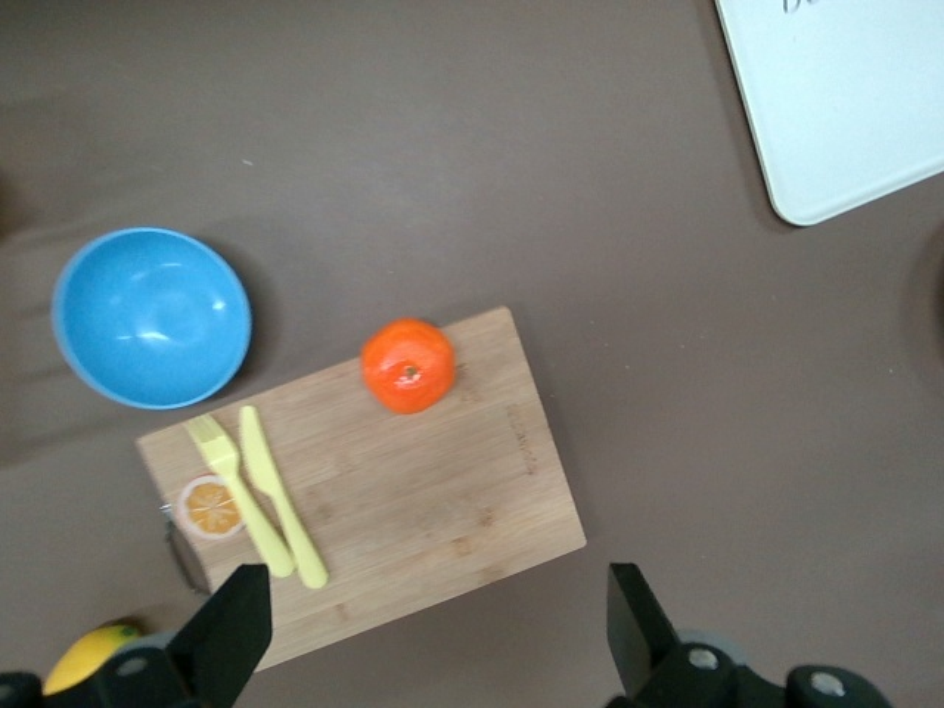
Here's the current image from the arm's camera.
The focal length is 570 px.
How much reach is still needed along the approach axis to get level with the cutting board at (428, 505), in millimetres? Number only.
336

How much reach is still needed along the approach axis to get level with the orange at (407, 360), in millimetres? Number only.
268

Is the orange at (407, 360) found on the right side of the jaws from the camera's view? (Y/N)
N

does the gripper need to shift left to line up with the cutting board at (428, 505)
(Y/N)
Y

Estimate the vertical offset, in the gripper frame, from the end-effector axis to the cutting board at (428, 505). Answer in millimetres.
down: 96

